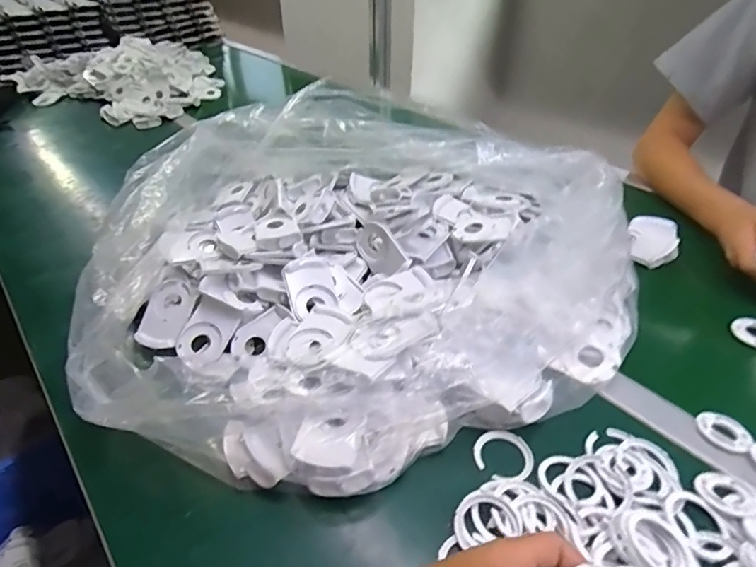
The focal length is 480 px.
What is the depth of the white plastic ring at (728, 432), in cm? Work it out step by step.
Endpoints: (696, 415), (751, 447)
Real span ≈ 5.9 cm
Apparent span = √((751 − 696)² + (447 − 415)²) = 64 px
Depth = focal length × real span / apparent span = 480 × 5.9 / 64 = 44.2 cm
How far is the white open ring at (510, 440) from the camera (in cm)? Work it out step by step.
Endpoints: (473, 455), (533, 455)
Real span ≈ 5.6 cm
Apparent span = 533 − 473 = 60 px
Depth = focal length × real span / apparent span = 480 × 5.6 / 60 = 44.8 cm
